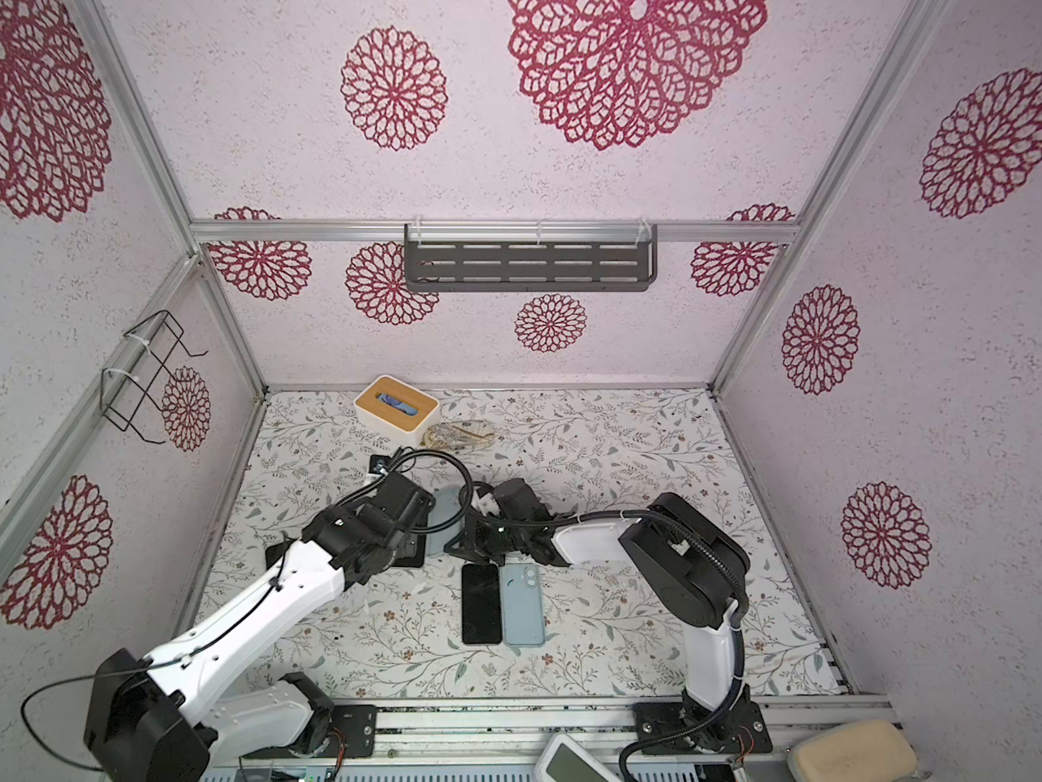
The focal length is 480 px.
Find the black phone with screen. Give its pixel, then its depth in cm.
(483, 609), 87.1 cm
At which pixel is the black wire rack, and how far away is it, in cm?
(123, 393), 73.9 cm
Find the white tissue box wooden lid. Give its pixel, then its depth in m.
(389, 408), 1.120 m
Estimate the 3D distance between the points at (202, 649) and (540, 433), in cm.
85.0
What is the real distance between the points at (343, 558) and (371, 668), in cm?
40.3
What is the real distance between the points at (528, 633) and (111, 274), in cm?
89.8
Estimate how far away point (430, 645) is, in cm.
84.5
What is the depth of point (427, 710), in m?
0.787
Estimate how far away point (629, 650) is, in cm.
84.2
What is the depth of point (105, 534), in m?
0.756
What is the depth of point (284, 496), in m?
1.033
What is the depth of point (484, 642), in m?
0.837
